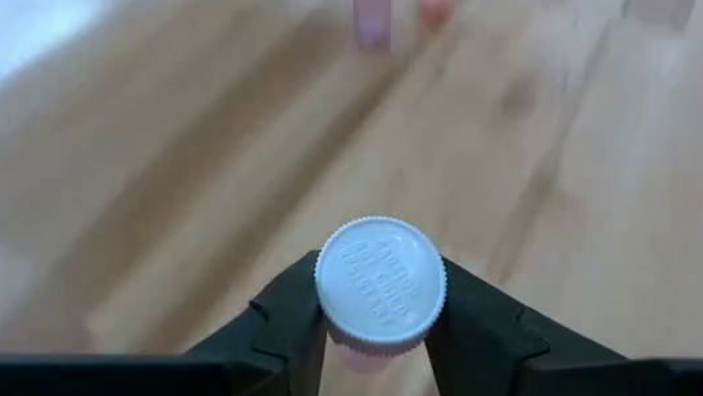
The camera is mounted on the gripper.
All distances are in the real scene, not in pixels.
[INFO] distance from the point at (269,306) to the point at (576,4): 31.4 cm.
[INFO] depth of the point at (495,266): 19.0 cm.
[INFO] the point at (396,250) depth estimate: 8.5 cm.
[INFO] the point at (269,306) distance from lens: 7.3 cm.
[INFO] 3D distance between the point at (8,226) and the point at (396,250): 21.4 cm.
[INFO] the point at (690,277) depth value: 18.6 cm.
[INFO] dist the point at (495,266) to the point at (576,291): 3.4 cm.
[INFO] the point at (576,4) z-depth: 29.4 cm.
